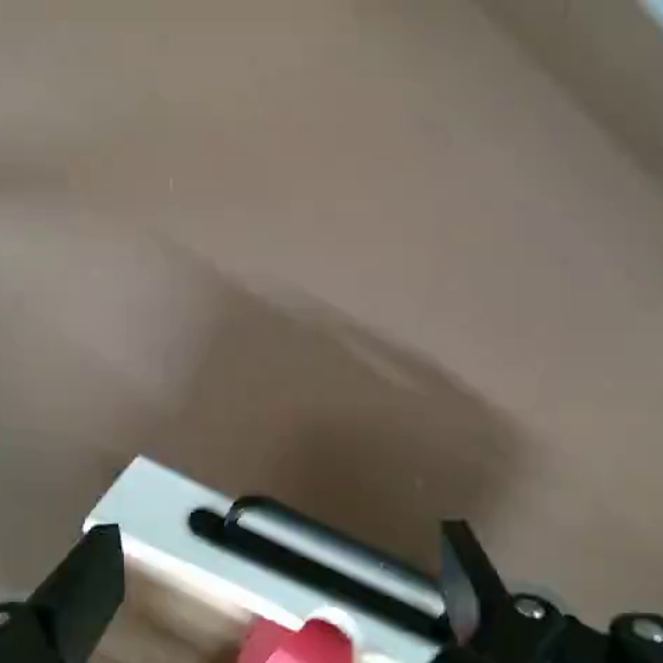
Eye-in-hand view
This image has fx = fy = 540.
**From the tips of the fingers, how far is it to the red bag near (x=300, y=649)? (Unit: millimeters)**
Around 211 millimeters

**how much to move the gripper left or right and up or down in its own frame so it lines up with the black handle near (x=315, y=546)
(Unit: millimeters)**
Right by 8 millimeters, down by 101 millimeters

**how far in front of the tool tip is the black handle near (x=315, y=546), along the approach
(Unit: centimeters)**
Around 17.8 centimeters

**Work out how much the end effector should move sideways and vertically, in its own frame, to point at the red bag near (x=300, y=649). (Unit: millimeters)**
Left by 1 millimeter, down by 150 millimeters

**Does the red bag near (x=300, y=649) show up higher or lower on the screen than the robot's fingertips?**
Lower

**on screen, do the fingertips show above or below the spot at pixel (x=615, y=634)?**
Above

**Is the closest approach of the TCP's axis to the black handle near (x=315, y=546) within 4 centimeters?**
No

